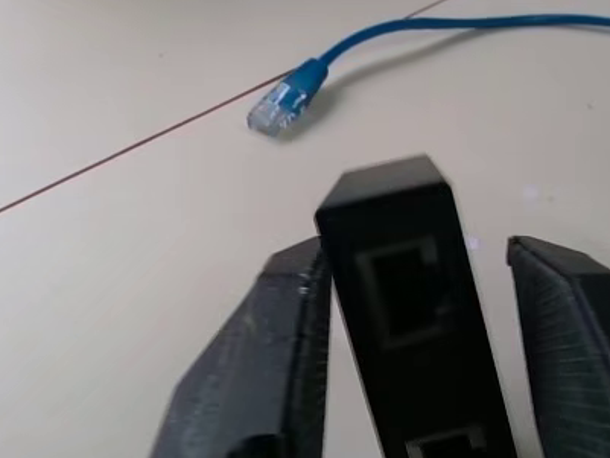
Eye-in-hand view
How much is the distance from the surface at (x=597, y=364) to the small black box at (x=419, y=359), in centimetres? Just the number.

3.0

How much is the distance from the surface at (x=329, y=236) to the surface at (x=481, y=414), in centimetres? Just the number.

3.6

How much is the distance from the surface at (x=478, y=413) to the surface at (x=428, y=174), in centimetres? Just the number.

3.7

How much is the distance from the surface at (x=429, y=32) to the surface at (x=67, y=215), in centimetres? Just the number.

18.3

Say the depth of the small black box at (x=419, y=359). (in centimetres) Just the number.

9.0

Out of the surface at (x=67, y=215) and the surface at (x=429, y=32), which one is the farther away?

surface at (x=429, y=32)

